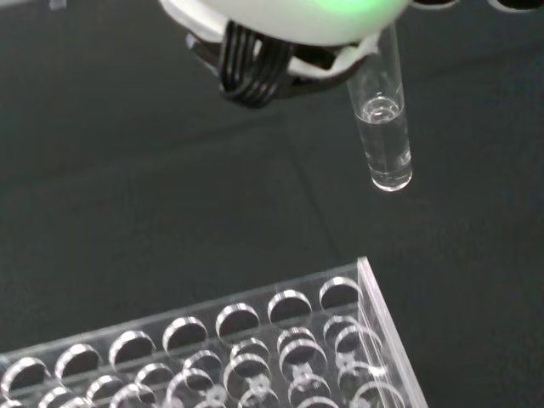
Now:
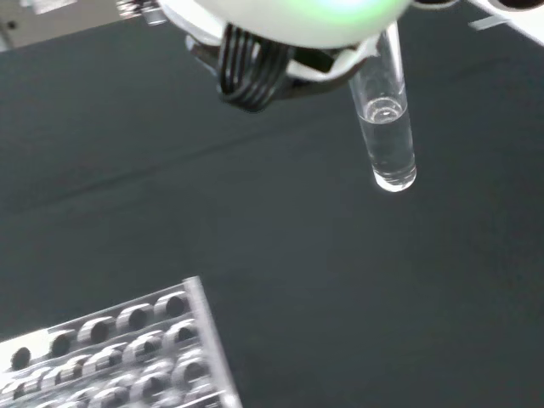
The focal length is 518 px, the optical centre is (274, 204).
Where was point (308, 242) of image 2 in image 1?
[494, 234]
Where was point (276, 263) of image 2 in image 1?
[452, 260]
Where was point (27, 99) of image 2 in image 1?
[134, 47]
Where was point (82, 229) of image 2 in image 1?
[201, 199]
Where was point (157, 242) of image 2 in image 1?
[292, 221]
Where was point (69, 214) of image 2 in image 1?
[184, 180]
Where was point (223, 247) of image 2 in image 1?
[377, 233]
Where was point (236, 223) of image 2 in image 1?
[392, 202]
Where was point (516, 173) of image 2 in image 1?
out of view
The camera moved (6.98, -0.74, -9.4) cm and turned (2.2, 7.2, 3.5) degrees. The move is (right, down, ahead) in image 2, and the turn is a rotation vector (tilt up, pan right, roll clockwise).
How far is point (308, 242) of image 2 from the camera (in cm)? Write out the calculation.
Same point in image 1: (494, 234)
Lens distortion: small
Corrected for the turn = (494, 234) rotated by (-2.2, -7.2, -3.5) degrees = (423, 241)
Shift in x = 423 − 308 = 115 px
Pixels from centre = 423 − 274 = 149 px
Depth = (focal length × move right − pixels from centre × move ahead) ÷ shift = (518 × 6.98 − 149 × (-9.4)) ÷ 115 = (3615.64 − (-1400.6)) ÷ 115 = 5016.24 ÷ 115 = 43.6 cm
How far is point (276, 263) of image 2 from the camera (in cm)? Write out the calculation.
Same point in image 1: (452, 260)
Lens distortion: small
Corrected for the turn = (452, 260) rotated by (-2.2, -7.2, -3.5) degrees = (386, 269)
Shift in x = 386 − 276 = 110 px
Pixels from centre = 386 − 274 = 112 px
Depth = (focal length × move right − pixels from centre × move ahead) ÷ shift = (518 × 6.98 − 112 × (-9.4)) ÷ 110 = (3615.64 − (-1052.8)) ÷ 110 = 4668.44 ÷ 110 = 42.4 cm
